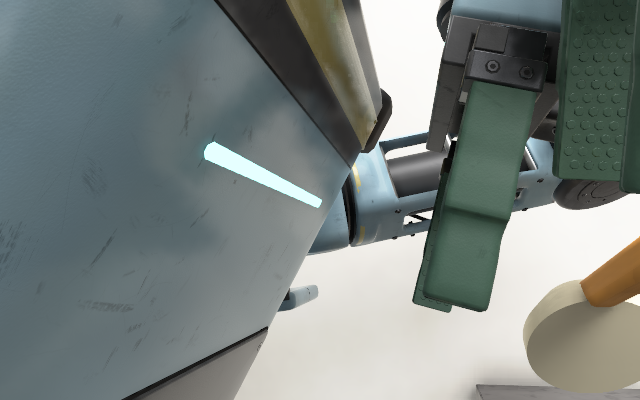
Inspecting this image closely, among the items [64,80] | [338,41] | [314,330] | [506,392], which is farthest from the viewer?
[314,330]

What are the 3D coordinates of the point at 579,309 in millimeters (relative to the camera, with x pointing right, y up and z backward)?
(211, -89, -440)

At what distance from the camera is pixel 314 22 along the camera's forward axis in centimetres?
17.1

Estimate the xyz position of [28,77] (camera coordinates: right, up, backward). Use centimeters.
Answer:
(-4.5, 1.9, -8.4)

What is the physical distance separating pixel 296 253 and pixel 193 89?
20.5 cm

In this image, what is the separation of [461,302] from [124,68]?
0.122m

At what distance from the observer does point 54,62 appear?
0.087m

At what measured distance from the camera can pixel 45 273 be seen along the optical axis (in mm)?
108

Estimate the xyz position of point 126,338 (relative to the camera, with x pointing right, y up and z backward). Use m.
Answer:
(-0.056, -0.040, -0.157)

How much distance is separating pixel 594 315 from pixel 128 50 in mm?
445

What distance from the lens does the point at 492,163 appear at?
0.576 ft

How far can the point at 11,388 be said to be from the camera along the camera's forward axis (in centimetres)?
11.6

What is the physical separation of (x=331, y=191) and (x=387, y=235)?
189mm

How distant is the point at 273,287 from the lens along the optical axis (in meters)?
0.308

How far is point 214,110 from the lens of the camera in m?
0.140

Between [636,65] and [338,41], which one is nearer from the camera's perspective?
[636,65]

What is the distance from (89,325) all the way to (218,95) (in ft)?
0.215

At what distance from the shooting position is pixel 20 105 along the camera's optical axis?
0.280 feet

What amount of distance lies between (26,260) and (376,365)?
2.451 feet

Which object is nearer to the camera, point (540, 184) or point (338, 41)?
point (338, 41)

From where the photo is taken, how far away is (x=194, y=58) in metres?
0.120

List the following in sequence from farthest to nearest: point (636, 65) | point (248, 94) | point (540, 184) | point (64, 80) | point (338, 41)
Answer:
point (540, 184), point (338, 41), point (248, 94), point (636, 65), point (64, 80)

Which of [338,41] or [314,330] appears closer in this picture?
[338,41]
